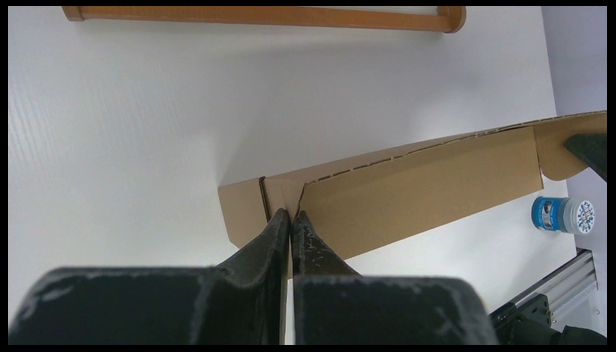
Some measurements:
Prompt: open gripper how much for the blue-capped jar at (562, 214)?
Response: 2.4 in

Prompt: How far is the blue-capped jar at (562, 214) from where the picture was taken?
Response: 21.1 in

